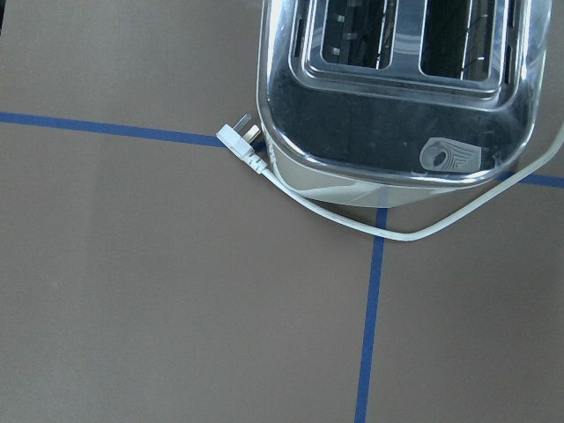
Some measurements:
How far from the camera would you say the chrome toaster seen at 397,79 is?
A: 13 inches
B: 9 inches
C: 6 inches
B
is point 461,248 nearer to camera compared to point 282,47
A: No
B: Yes
A
Work out how far point 307,260 is from the camera's viewpoint.
A: 16 inches
B: 30 inches
A
What's the straight distance from the chrome toaster seen at 397,79 over to point 307,260?
A: 19 inches
B: 41 inches
C: 9 inches
D: 90 inches
C
